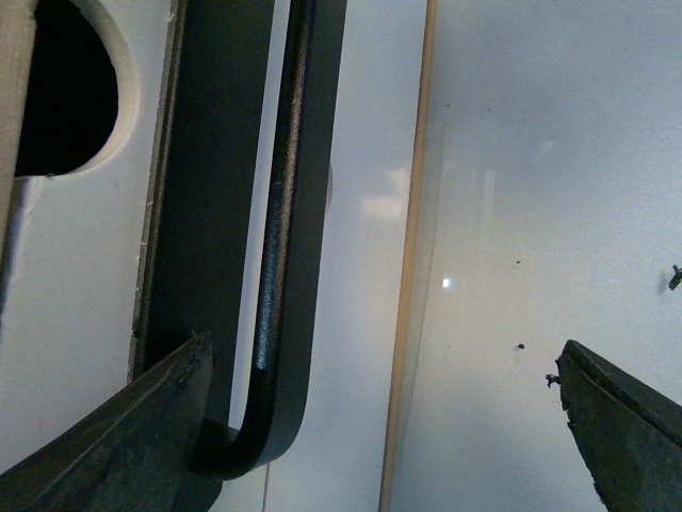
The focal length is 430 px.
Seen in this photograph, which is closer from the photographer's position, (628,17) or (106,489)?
(106,489)

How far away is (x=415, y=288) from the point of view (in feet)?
0.806

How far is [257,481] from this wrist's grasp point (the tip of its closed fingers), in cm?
6.6

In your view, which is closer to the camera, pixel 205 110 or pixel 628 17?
pixel 205 110

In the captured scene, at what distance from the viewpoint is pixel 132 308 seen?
0.306 ft

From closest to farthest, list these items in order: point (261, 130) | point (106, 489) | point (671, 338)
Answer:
point (106, 489) < point (261, 130) < point (671, 338)

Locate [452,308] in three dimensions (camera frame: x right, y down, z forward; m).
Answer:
(0.062, 0.026, 0.235)

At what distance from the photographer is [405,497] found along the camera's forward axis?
0.238m

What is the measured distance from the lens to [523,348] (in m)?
0.212

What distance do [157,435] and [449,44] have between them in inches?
10.19

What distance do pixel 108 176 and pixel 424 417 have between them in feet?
0.677

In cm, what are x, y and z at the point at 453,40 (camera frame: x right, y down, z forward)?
(6.7, -13.2, 25.2)

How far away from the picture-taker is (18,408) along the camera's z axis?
0.076 m

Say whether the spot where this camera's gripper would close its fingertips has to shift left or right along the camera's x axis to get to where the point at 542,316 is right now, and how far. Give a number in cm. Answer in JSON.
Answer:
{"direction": "right", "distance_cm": 9.2}

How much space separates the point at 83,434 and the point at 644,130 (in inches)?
9.55

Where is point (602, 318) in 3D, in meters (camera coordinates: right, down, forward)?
(0.123, 0.027, 0.198)

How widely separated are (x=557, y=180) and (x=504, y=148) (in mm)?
33

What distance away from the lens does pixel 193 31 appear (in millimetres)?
97

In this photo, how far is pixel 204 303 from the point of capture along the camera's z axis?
0.334 feet

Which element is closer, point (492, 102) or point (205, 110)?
point (205, 110)

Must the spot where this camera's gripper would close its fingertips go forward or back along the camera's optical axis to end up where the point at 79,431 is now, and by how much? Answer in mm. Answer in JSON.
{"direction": "back", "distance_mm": 34}

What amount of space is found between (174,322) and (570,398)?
90 mm

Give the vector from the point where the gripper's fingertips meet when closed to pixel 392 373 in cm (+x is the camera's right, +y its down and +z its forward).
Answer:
(1.9, 3.9, 12.7)

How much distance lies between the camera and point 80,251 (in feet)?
0.273

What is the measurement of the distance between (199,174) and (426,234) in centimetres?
16.9

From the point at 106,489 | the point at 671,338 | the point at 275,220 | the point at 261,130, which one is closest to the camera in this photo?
the point at 106,489

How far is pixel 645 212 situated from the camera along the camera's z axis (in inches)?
7.65
